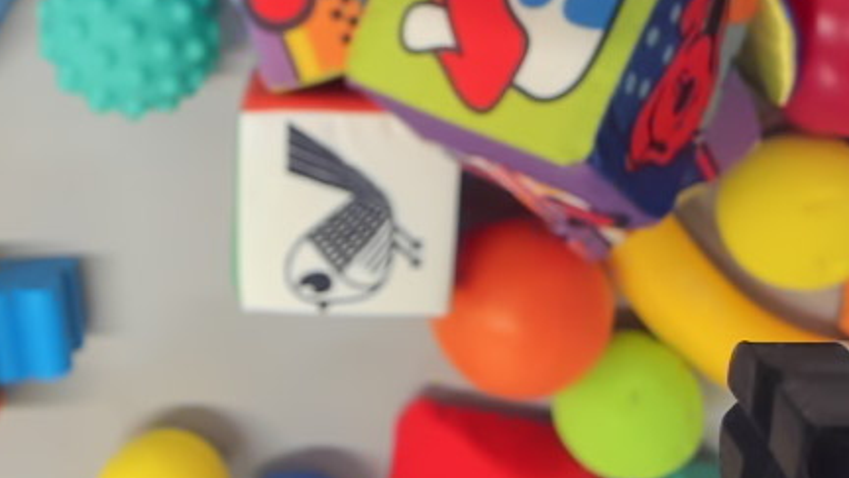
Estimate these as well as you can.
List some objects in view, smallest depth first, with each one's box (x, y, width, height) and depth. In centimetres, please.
colorful fabric cube: [236, 83, 224, 234], 35.2 cm
orange ball: [432, 218, 183, 181], 37.1 cm
yellow toy banana: [611, 214, 216, 172], 40.5 cm

